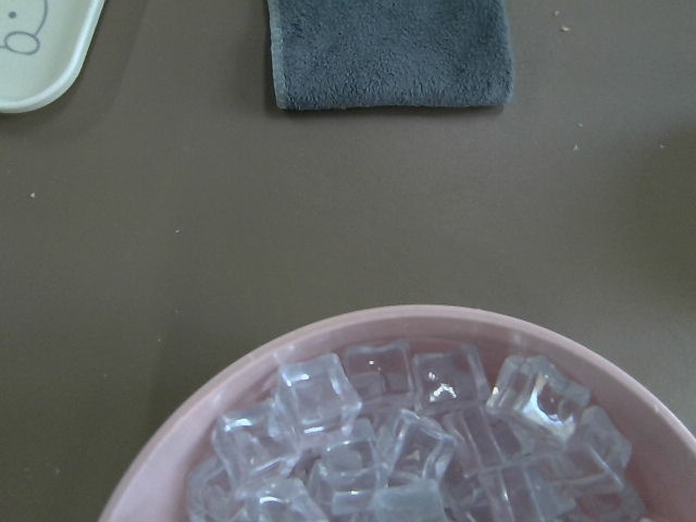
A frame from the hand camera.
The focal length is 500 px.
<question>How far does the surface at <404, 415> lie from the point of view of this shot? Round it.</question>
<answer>0.18 m</answer>
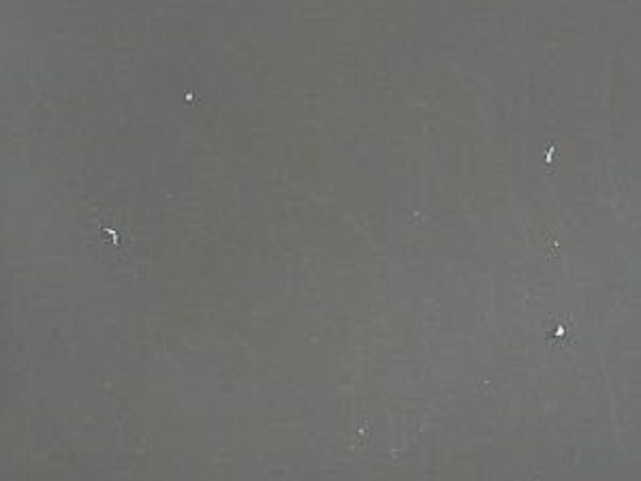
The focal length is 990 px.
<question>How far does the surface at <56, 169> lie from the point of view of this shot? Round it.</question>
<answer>0.40 m</answer>
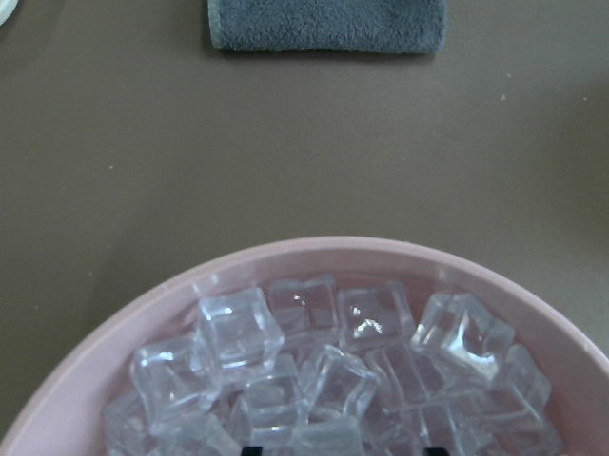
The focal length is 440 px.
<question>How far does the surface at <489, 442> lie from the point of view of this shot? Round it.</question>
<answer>0.15 m</answer>
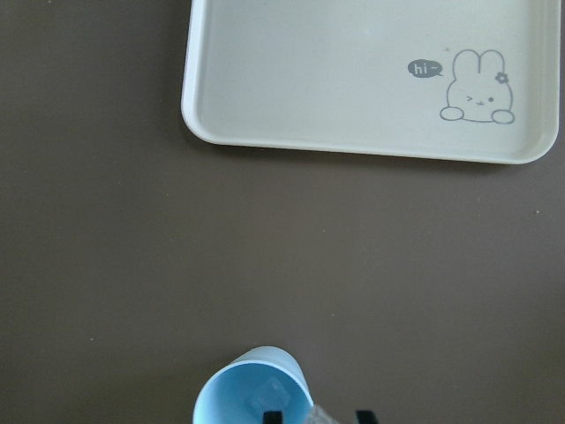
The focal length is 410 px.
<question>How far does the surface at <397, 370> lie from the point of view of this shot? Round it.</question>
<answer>0.33 m</answer>
